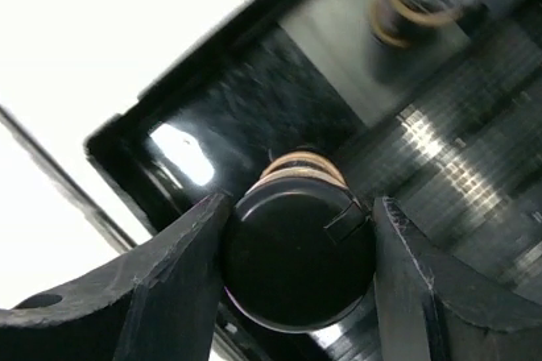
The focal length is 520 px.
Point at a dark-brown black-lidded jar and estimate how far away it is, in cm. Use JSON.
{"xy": [297, 253], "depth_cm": 13.3}
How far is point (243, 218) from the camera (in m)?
0.132
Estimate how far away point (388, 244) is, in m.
0.115
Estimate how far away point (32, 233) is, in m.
0.301
